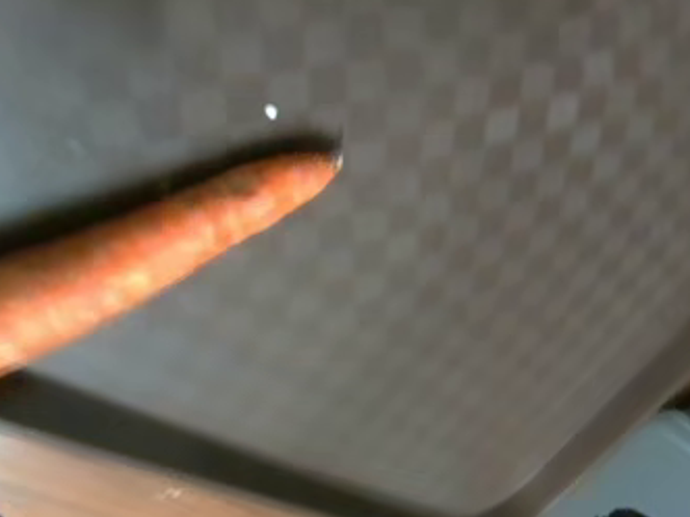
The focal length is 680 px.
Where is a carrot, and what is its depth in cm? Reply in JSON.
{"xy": [36, 297], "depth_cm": 17.6}
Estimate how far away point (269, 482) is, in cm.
27.4
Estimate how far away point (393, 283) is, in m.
0.249
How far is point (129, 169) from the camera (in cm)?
19.1
